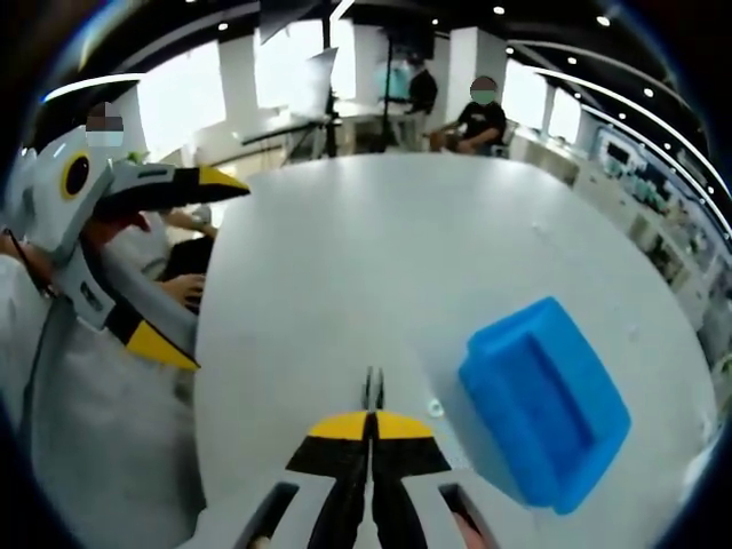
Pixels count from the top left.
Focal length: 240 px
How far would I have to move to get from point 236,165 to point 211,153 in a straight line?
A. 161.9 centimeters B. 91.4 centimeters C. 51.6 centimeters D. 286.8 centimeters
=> C
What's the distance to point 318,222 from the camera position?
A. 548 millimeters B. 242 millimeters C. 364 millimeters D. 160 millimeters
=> C
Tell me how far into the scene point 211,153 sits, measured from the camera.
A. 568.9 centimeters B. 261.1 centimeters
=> B
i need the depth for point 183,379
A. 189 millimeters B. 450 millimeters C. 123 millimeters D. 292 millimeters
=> A
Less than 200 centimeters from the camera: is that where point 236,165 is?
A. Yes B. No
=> B
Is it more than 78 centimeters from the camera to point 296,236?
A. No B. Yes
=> A
